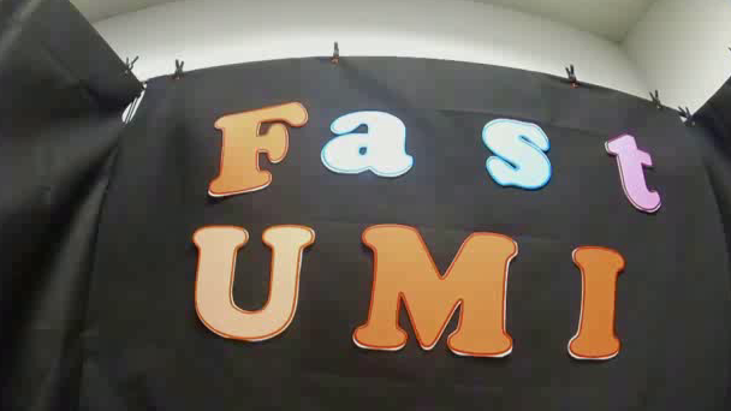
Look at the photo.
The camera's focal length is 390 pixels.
what is distance between the spot at (221, 274) and the spot at (602, 196)
Answer in meters. Round it. 1.01 metres
What's the distance to the spot at (602, 196) from the camera position (meters)? Round it. 0.95 metres
Next: the spot at (257, 149) or the spot at (35, 376), which is closer to the camera? the spot at (35, 376)
What distance is there between the spot at (35, 376) and the spot at (648, 310) (meters)? Round it. 1.53 metres
Estimate the distance between the camera and the spot at (117, 112). Answer in meters. Round it. 1.04 metres
